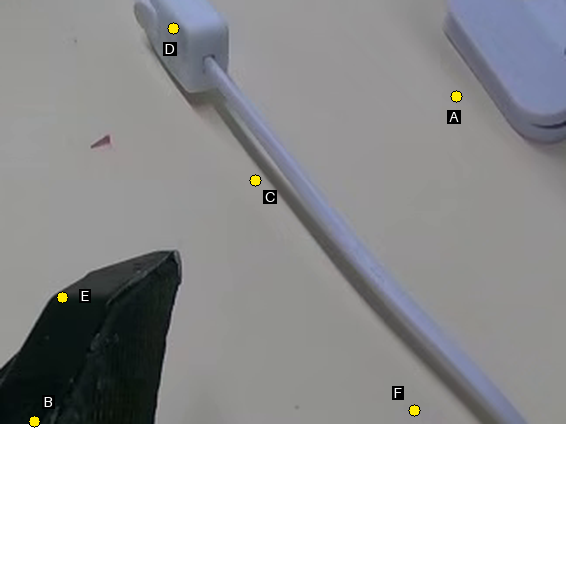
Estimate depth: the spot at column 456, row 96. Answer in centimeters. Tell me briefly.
Approximately 25.8 cm.
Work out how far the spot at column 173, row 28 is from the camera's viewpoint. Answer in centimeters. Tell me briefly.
21.5 cm from the camera.
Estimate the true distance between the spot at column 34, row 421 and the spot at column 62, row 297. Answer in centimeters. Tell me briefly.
~2.1 cm
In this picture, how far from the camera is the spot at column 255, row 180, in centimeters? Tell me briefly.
I'd say 21.4 cm.
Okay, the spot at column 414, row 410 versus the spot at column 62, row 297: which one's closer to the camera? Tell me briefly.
Closer: the spot at column 62, row 297
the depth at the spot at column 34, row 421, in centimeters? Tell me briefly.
Estimated at 6.3 cm.
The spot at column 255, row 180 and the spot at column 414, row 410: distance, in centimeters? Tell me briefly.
Somewhere around 8.4 cm.
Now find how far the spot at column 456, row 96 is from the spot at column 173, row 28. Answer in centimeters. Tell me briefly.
10.9 cm or so.
